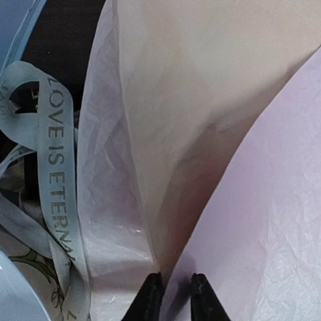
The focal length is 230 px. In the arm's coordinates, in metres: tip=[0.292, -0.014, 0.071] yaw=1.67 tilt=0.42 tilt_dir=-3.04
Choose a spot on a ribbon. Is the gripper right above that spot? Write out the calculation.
Ribbon: at (55, 167)
Going straight down, the gripper lands at: (176, 245)
Error right in the image: about -0.077 m
Error up in the image: about 0.052 m
Image right, in the arm's axes = (cos(yaw), sin(yaw)) = (cos(1.67), sin(1.67)) = (-0.099, 0.995)
Image up, in the arm's axes = (-sin(yaw), cos(yaw)) = (-0.995, -0.099)
Move = error right * image right + error up * image up = -0.077 * (-0.099, 0.995) + 0.052 * (-0.995, -0.099) = (-0.044, -0.082) m
Target = tip + move = (0.292, -0.014) + (-0.044, -0.082) = (0.248, -0.096) m
Distance to move = sqrt((-0.044)^2 + (-0.082)^2) = 0.093 m
Lined up (within 0.02 m)? 0.093 >= 0.02, so no
